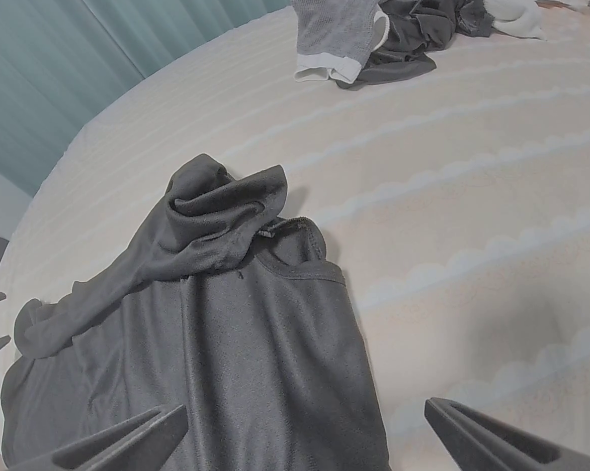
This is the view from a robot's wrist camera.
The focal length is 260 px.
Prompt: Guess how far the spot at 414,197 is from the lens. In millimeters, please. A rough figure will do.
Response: 189

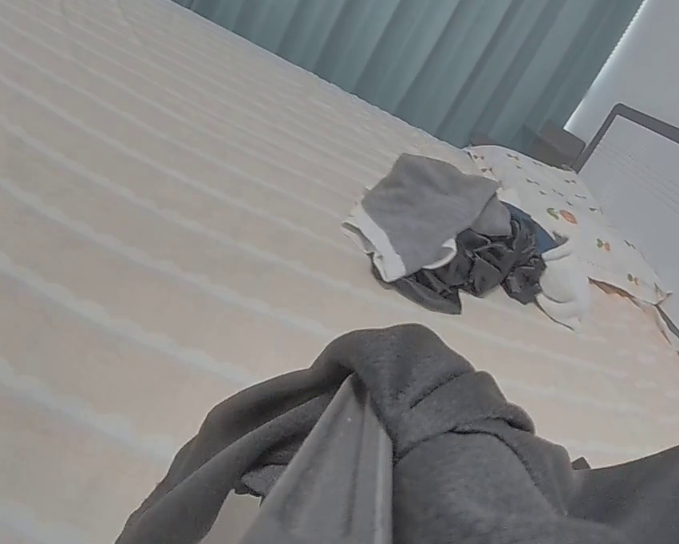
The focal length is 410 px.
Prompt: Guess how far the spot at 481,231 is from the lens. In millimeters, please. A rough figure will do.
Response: 580

